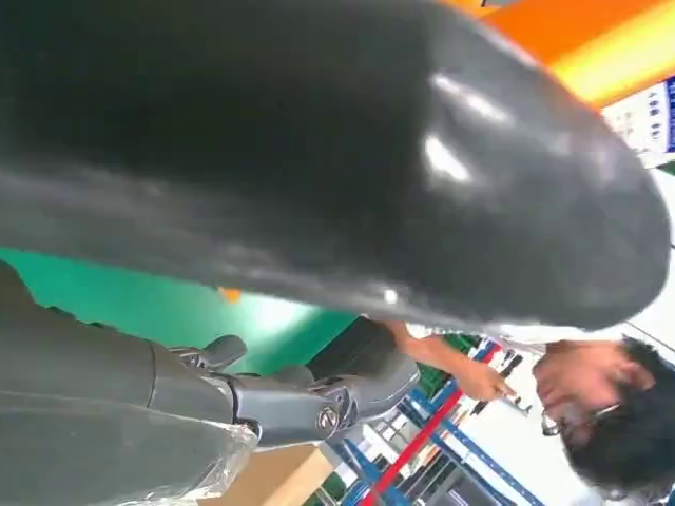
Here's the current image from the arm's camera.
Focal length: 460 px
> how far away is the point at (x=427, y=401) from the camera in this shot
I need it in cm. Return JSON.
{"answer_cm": 274.1}
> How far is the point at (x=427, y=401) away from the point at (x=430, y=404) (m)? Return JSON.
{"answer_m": 0.029}
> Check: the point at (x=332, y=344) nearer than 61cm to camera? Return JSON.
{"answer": false}
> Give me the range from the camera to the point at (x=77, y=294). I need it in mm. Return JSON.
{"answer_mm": 346}
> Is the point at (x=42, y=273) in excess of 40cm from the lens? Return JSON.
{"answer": false}
